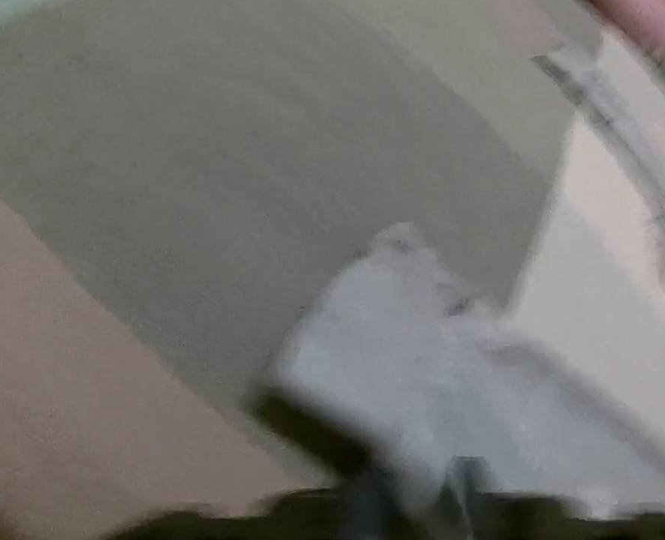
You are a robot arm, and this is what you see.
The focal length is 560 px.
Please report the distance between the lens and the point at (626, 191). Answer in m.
0.389 m from the camera.

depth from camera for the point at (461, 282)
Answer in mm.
The depth is 216 mm.

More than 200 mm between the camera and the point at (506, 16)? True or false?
true

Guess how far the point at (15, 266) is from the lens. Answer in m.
It's about 0.133 m away.

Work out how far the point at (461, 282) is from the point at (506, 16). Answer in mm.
Roughly 358 mm.

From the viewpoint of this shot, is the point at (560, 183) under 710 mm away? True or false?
true

